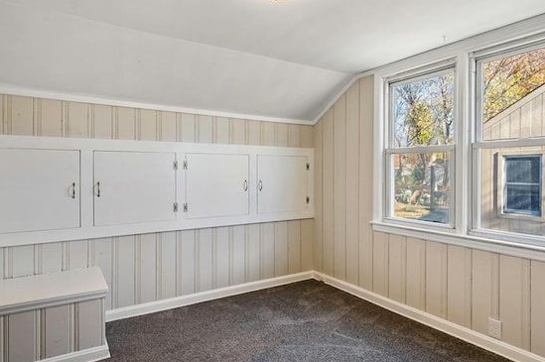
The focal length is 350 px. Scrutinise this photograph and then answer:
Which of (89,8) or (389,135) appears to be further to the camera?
(389,135)

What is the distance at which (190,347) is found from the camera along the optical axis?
8.58ft

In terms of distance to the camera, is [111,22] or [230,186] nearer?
[111,22]

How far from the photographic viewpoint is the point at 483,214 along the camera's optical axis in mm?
2719

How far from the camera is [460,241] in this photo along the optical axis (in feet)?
9.11

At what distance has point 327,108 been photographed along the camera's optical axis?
3995mm

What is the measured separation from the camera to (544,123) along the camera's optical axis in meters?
2.37

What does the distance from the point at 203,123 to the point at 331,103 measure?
57.3 inches

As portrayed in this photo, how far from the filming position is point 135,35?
2.54m

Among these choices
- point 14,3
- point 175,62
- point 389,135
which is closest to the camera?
point 14,3

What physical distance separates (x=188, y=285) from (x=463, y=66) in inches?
121

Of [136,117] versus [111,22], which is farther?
[136,117]

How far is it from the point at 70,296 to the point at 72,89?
160 cm

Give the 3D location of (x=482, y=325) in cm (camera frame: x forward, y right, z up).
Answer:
(265, 156, -107)

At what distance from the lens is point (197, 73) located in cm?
304

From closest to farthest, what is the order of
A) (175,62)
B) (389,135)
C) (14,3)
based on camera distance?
(14,3) < (175,62) < (389,135)

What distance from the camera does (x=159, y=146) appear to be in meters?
3.23

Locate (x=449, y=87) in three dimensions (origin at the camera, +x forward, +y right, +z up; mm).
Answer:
(2939, 1487, 788)

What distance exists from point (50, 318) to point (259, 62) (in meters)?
2.51

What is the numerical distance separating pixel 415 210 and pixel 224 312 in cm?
198

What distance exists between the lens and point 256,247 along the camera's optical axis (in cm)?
389

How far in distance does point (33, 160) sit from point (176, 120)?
120 centimetres

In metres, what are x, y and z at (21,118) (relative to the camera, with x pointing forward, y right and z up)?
(2.68, -1.93, 0.48)
